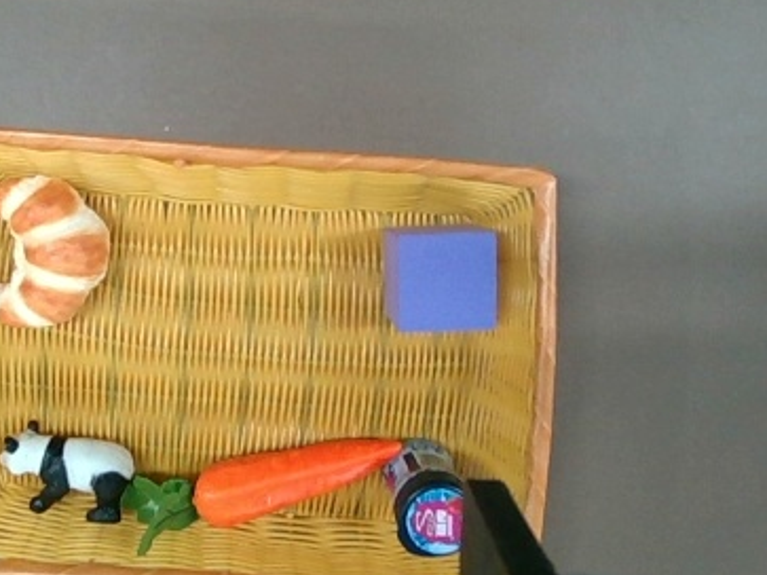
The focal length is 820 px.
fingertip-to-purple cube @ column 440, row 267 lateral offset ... Right 112 mm
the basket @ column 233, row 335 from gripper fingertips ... 398 mm
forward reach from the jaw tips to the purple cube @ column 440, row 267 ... 333 mm
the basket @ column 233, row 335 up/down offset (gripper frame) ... Down 52 mm
